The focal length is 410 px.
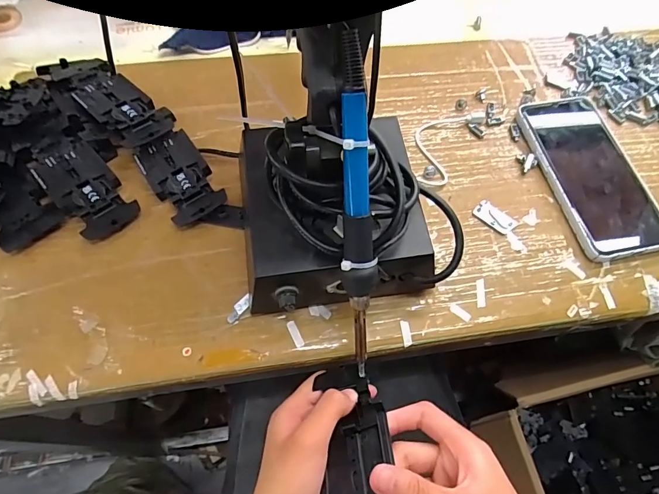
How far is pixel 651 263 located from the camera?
12.96 inches

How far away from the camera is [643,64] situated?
0.424 m

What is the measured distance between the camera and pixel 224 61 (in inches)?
18.15

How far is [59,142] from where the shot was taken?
361mm

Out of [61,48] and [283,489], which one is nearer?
[283,489]

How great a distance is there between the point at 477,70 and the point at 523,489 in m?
0.597

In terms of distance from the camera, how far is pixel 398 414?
10.60 inches

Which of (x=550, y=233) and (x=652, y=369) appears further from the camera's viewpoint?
(x=652, y=369)

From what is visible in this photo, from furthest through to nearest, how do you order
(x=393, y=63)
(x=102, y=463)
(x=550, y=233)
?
(x=102, y=463) → (x=393, y=63) → (x=550, y=233)

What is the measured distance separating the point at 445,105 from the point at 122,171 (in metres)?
0.304

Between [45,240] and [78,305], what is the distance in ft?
0.221

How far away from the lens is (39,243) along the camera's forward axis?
333 mm

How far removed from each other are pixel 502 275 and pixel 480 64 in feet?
0.801

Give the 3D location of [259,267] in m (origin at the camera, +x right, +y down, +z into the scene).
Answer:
(-0.045, 0.014, 0.273)

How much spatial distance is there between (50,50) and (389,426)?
48.1cm

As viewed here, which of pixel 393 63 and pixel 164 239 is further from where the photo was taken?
pixel 393 63

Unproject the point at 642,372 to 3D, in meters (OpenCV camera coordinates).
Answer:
(0.547, 0.219, 0.695)

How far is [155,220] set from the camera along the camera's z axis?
343mm

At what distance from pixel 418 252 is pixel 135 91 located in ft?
0.958

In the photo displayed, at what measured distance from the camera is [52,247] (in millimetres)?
332

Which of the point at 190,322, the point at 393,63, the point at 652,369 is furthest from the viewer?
the point at 652,369

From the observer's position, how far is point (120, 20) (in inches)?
18.00

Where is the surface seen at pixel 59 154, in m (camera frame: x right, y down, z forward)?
(-0.224, -0.077, 0.357)
